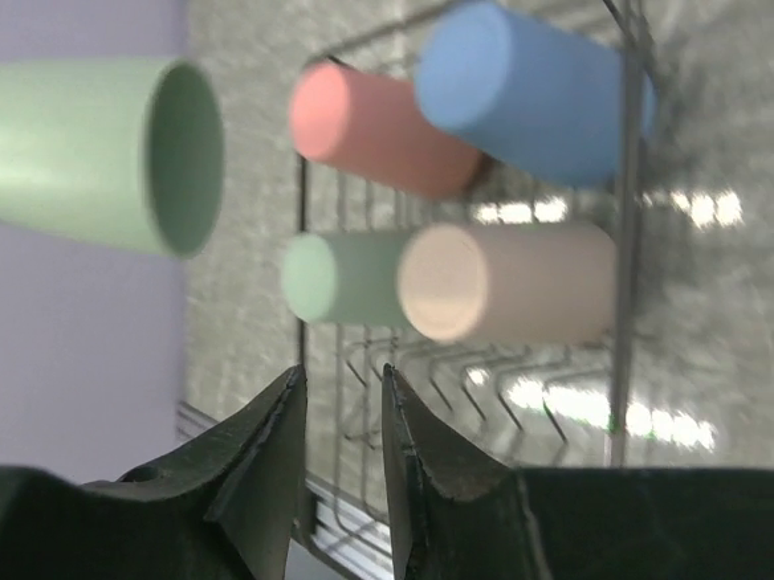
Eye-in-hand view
State whether the blue cup @ (525, 89) appears left or right of the gripper.
right
gripper axis vs the pink cup @ (357, 122): inside 2 centimetres?
no
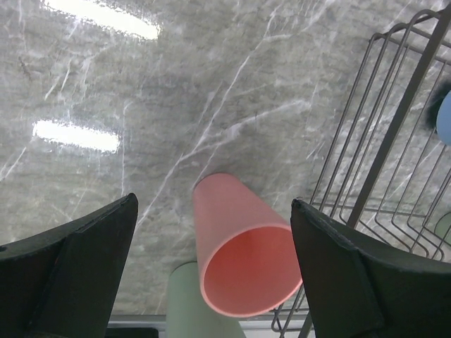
State whether the pink cup @ (249, 274) appears left or right of the gripper.
right
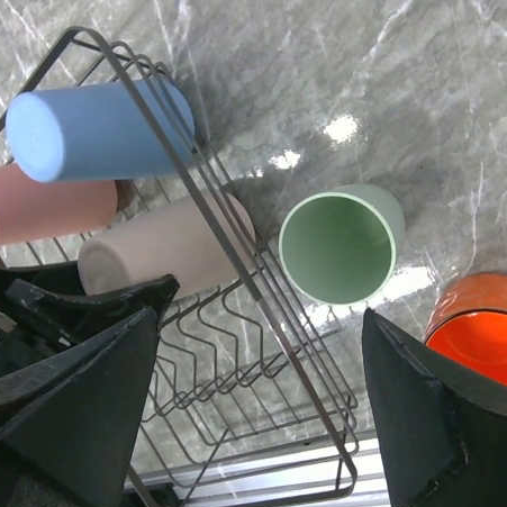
State whether the blue cup @ (88, 132) appears left or right of the gripper.
left
